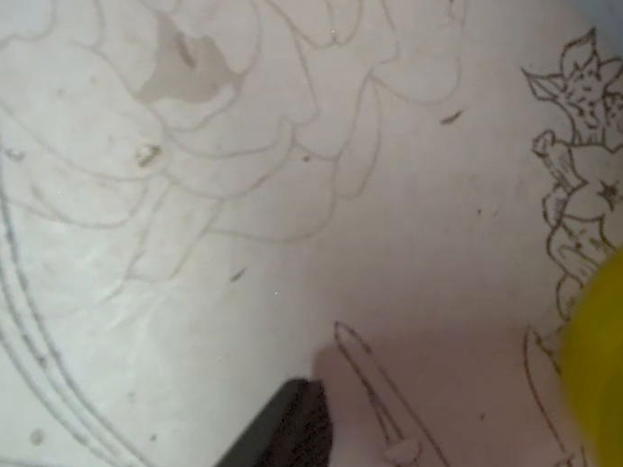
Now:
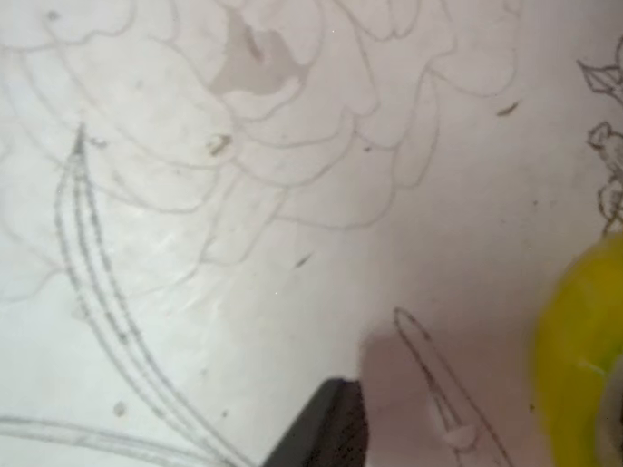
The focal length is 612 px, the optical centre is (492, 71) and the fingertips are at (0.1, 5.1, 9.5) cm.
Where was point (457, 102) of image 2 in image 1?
[399, 110]
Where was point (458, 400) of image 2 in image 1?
[401, 414]
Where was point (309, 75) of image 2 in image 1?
[245, 83]
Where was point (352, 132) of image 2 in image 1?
[290, 142]
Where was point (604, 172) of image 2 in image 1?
[548, 180]
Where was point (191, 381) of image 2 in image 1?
[117, 404]
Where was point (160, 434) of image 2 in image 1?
[82, 462]
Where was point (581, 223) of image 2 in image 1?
[525, 231]
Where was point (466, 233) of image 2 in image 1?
[409, 243]
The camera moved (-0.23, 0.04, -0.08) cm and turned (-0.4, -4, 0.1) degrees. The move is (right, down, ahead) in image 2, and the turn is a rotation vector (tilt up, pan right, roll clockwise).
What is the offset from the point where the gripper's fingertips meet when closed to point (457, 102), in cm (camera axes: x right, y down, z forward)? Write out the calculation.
In image 1: (399, 110)
Lens distortion: small
Corrected for the turn = (399, 110) rotated by (0.4, 4, -0.1) degrees = (442, 106)
Shift in x = 442 - 457 = -15 px
Pixels from centre = 442 - 492 = -50 px
Depth = (focal length × move right - pixels from centre × move ahead) / shift = (612 × (-0.23) - (-50) × (-0.08)) / (-15) = (-140.76 - 4) / (-15) = -144.76 / (-15) = 9.7 cm
Right of the camera = (x - centre x) × depth / focal length = (457 - 492) × 9.7 / 612 = -0.6 cm
Down from the camera = (y - centre y) × depth / focal length = (102 - 71) × 9.7 / 612 = 0.5 cm
Offset = (right, down, depth) - fingertips = (-0.6, 0.5, 9.7) - (0.1, 5.1, 9.5) = (-0.7, -4.6, 0.2) cm
Between the fingers? no
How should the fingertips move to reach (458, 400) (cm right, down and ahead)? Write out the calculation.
In image 1: (401, 414)
Lens distortion: small
Corrected for the turn = (401, 414) rotated by (0.4, 4, -0.1) degrees = (445, 406)
Shift in x = 445 - 458 = -13 px
Pixels from centre = 445 - 492 = -47 px
Depth = (focal length × move right - pixels from centre × move ahead) / shift = (612 × (-0.23) - (-47) × (-0.08)) / (-13) = (-140.76 - 3.76) / (-13) = -144.52 / (-13) = 11.1 cm
Right of the camera ≈ -0.6 cm
Down from the camera ≈ 5.5 cm
Offset = (right, down, depth) - fingertips = (-0.6, 5.5, 11.1) - (0.1, 5.1, 9.5) = (-0.7, 0.4, 1.6) cm
Between the fingers? maybe
